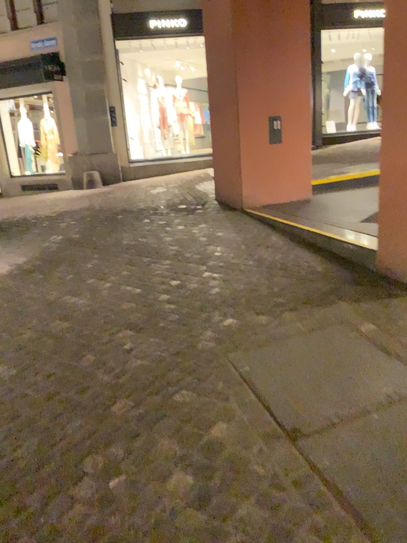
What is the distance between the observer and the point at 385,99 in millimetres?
2822

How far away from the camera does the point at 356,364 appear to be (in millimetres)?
2205

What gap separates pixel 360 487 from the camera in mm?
1537

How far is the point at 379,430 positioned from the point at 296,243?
2.40 meters

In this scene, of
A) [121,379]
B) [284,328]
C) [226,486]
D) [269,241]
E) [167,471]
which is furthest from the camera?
[269,241]

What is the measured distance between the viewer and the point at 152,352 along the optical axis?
103 inches

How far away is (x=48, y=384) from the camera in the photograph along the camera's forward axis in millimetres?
2453

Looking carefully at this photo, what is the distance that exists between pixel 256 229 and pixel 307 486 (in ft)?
10.8

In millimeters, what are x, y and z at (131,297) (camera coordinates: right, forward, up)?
(-539, 3422, -238)

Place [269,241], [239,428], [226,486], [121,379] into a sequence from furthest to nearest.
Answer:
[269,241] > [121,379] > [239,428] > [226,486]

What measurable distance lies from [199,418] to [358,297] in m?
1.43

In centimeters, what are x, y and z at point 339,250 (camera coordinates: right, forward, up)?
(109, 362, 12)

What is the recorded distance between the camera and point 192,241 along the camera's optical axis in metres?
4.47

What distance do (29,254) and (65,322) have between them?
200cm

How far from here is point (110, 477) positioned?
174 cm

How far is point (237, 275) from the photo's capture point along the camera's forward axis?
3488 mm

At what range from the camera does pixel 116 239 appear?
4957 millimetres

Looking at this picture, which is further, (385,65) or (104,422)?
(385,65)

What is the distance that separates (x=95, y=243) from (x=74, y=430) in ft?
10.2

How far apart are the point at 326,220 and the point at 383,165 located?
4.79 ft

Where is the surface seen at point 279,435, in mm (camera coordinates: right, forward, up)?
(313, 1829, -685)

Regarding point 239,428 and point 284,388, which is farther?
point 284,388

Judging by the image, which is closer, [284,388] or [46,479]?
[46,479]
